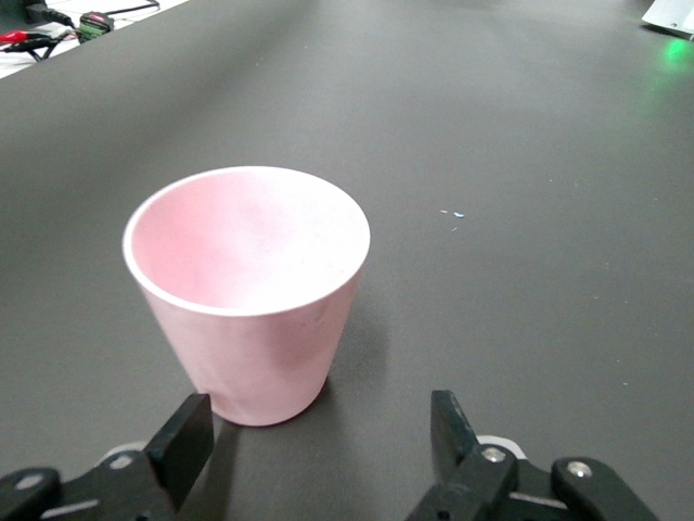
I'm trying to figure out how much farther back the spot at pixel <622, 107> is than the cup at pixel <253, 289>. Any idea? About 32.1 centimetres
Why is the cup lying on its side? It isn't on its side; the cup is standing upright.
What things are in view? A pink cup on a grey surface, two black gripper fingers, some cables at the top left and a pale object at the top right.
what is distance between the cup at pixel <253, 289> and the spot at pixel <396, 48> About 55.2 centimetres
how far past the spot at pixel <506, 355> is the spot at pixel <396, 48>, depth-wise About 41.0 centimetres
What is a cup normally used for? Holding drinks
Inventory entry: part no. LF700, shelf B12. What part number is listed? The part number listed is LF700.
Estimate the camera's range to the spot at pixel <540, 128>. About 43.5 centimetres
